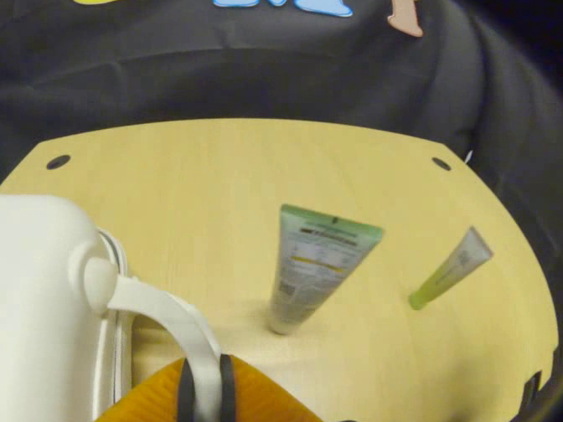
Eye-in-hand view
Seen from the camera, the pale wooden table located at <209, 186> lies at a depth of 0.43 meters.
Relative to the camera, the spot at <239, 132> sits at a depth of 0.60 meters.
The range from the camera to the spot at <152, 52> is 0.62 meters.
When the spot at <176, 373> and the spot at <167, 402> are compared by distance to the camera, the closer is the spot at <167, 402>.
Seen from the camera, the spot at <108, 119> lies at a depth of 0.71 meters.
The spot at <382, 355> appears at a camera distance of 0.25 meters.
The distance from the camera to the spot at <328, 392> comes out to 0.22 meters.
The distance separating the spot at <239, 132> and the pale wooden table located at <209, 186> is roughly 0.23 meters.
